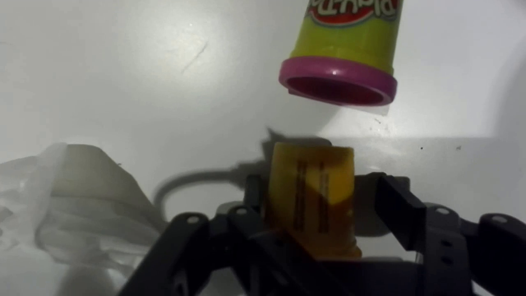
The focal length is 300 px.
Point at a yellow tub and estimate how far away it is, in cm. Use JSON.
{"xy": [308, 190], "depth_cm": 13.9}
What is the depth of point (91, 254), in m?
0.118
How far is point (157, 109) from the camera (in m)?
0.163
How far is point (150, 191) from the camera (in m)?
0.171
